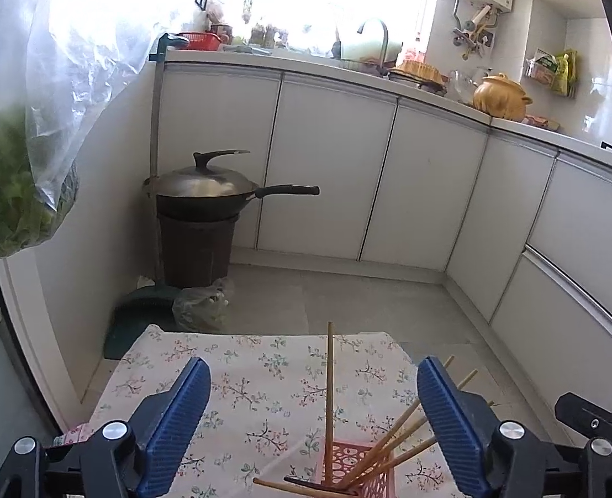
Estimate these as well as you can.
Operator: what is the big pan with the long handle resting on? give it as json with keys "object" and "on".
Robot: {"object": "pan", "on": "dark bucket-like container"}
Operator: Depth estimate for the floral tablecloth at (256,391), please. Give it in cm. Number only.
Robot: 45.3
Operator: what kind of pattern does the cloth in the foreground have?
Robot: it has small flowers and branching stems on a pale background.
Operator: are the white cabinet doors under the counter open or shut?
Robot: they're shut
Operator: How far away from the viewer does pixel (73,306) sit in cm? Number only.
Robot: 60.3
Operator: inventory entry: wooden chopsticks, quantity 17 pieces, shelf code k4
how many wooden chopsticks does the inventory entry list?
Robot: the entry lists 17 pieces.
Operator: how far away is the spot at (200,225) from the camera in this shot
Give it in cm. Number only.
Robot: 90.3
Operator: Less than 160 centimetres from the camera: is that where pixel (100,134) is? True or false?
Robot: True.
